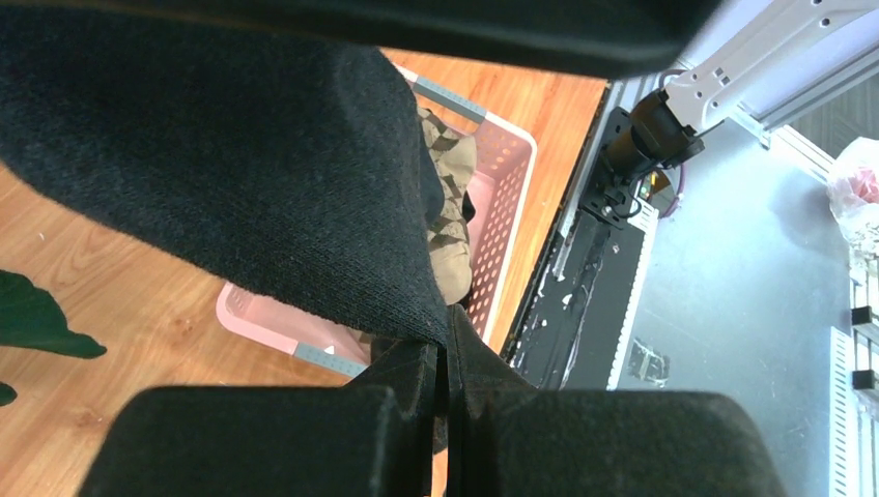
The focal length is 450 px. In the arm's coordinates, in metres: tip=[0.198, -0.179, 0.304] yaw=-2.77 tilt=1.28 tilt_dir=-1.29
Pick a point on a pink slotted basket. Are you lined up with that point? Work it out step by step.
Pink slotted basket: pixel (502, 183)
Spot straight below the gripper: (347, 390)
Offset right in the picture ≈ 0.150 m
Offset up in the picture ≈ 0.236 m
Picture right, in the arm's axes = (cos(yaw), sin(yaw)) = (cos(-2.77), sin(-2.77)) = (-0.932, -0.363)
Picture up, in the arm's axes = (-sin(yaw), cos(yaw)) = (0.363, -0.932)
Move = offset right × picture right + offset up × picture up = 0.150 × (-0.932, -0.363) + 0.236 × (0.363, -0.932) = (-0.054, -0.274) m
New position = tip + move = (0.198, -0.179) + (-0.054, -0.274) = (0.144, -0.453) m
Length of the move = √((-0.054)² + (-0.274)²) = 0.279 m
Lined up (within 0.02 m)? 0.279 ≥ 0.02, so no
